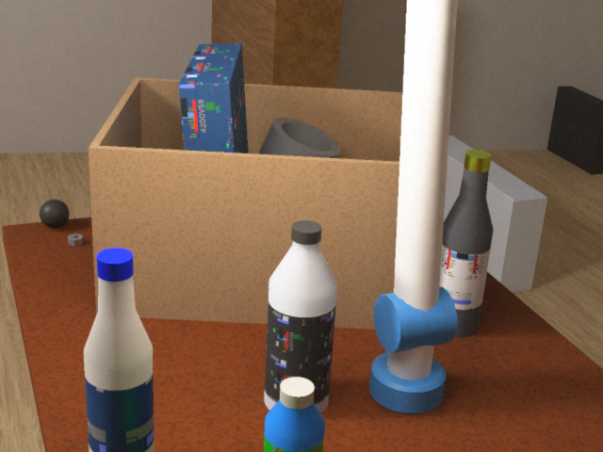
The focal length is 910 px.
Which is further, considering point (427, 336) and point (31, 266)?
point (31, 266)

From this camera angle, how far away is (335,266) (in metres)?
1.09

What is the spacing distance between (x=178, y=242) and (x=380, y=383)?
29.6 cm

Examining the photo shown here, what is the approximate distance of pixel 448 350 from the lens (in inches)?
43.07

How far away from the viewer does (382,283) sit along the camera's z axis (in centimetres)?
110.4

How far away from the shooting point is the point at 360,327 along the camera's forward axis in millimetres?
1130

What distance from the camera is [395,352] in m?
0.95

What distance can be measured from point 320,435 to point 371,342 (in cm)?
31.0

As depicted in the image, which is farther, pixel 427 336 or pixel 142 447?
pixel 427 336

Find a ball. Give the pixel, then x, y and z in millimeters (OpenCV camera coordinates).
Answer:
[54, 213], at (-359, -18, 1322)

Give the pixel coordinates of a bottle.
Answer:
(118, 363)

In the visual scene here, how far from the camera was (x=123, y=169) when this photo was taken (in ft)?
3.43

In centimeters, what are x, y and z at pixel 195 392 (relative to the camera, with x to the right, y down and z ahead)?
(-11.5, 18.1, 99.0)

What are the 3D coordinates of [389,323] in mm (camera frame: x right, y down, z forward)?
(92, 102, 948)

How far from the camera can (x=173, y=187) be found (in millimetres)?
1054

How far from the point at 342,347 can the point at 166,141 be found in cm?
44.4

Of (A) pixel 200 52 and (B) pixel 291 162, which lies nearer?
(B) pixel 291 162

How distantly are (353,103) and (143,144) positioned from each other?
0.32 m

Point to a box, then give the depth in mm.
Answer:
[214,100], 1052 mm

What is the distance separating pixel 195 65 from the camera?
3.701 ft
